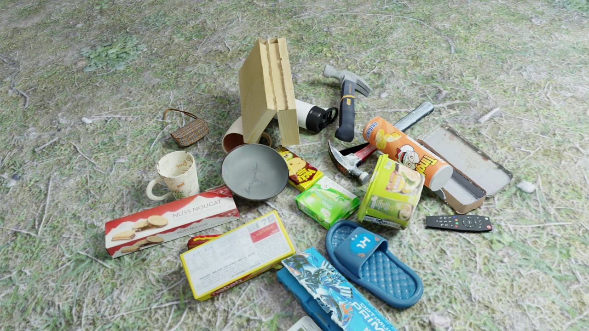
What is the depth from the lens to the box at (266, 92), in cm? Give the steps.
Edge pixels: (274, 37), (284, 146)
Physical span parallel to the image plane ≈ 26.1 cm
Apparent span = √((284 − 274)² + (146 − 37)²) = 109 px
Focal length ≈ 420 px
Distance from the camera = focal length × physical span ÷ apparent span = 420 × 26.1 ÷ 109 = 100.6 cm
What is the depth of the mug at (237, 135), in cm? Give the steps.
Edge pixels: (221, 139), (271, 139)
Physical span parallel to the image plane ≈ 12.3 cm
Apparent span = 271 − 221 = 50 px
Distance from the camera = focal length × physical span ÷ apparent span = 420 × 12.3 ÷ 50 = 103.3 cm
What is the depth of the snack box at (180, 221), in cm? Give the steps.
Edge pixels: (105, 242), (234, 201)
Physical span parallel to the image plane ≈ 28.8 cm
Apparent span = √((234 − 105)² + (242 − 201)²) = 135 px
Distance from the camera = focal length × physical span ÷ apparent span = 420 × 28.8 ÷ 135 = 89.6 cm
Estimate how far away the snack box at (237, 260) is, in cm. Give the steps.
Edge pixels: (187, 279), (286, 231)
Physical span parallel to the image plane ≈ 20.8 cm
Apparent span = √((286 − 187)² + (279 − 231)²) = 110 px
Distance from the camera = focal length × physical span ÷ apparent span = 420 × 20.8 ÷ 110 = 79.4 cm
